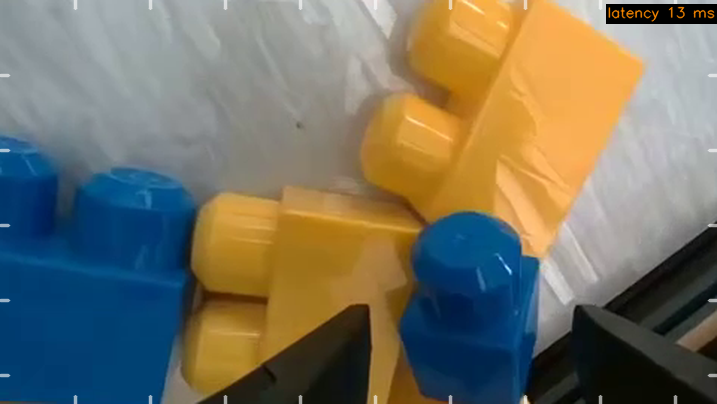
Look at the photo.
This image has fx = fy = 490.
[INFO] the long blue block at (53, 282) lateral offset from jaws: 4.0in to the left
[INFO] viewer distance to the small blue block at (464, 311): 5.1in
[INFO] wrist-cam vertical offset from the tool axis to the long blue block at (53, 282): 0.3in up
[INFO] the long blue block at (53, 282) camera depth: 4.6in
